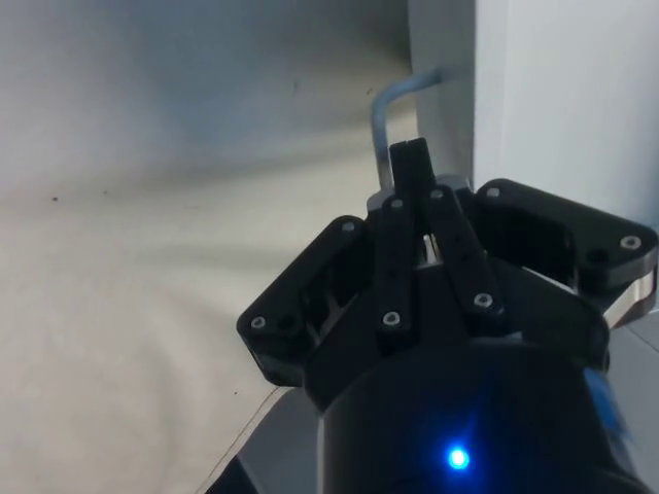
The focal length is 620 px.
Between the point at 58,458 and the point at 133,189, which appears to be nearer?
the point at 133,189

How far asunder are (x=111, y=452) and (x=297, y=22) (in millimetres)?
446

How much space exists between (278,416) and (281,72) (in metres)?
1.14

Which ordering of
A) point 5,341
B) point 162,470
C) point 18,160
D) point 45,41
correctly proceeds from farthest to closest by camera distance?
point 162,470 → point 5,341 → point 18,160 → point 45,41

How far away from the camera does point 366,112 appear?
1.791ft

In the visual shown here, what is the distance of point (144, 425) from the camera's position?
0.63 metres

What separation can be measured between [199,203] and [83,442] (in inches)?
10.50

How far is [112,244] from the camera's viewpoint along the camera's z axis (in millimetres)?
480

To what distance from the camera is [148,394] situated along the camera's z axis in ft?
2.00

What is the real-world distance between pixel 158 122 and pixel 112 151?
3.7cm

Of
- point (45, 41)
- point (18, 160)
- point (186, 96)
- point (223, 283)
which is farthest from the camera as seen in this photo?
point (223, 283)

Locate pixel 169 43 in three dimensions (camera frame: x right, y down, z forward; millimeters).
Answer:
(-106, -140, 412)

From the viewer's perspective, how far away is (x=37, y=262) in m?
0.45

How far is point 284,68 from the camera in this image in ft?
1.55

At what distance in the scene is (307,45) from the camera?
0.47 m

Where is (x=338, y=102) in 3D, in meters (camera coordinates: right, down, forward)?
(0.005, -0.130, 0.522)

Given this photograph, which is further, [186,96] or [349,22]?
[349,22]

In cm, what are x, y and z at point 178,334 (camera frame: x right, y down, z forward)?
(-14.2, 7.1, 58.1)

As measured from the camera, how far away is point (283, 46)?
0.46 m

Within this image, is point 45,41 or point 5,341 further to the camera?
point 5,341

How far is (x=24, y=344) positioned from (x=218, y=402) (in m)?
0.24

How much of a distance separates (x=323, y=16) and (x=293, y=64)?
40mm

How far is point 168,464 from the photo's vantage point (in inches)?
27.44
